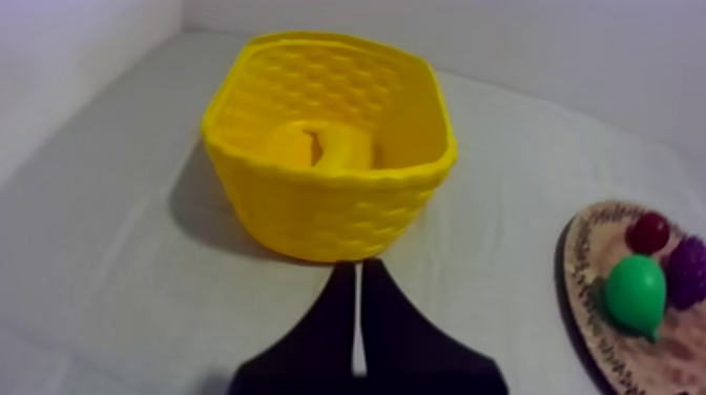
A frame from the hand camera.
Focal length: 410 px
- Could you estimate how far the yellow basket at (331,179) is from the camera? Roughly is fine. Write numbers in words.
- Ten inches.
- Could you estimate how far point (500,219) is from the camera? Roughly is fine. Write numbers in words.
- Seventeen inches.
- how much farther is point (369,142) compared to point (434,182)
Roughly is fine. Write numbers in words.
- Seven inches.
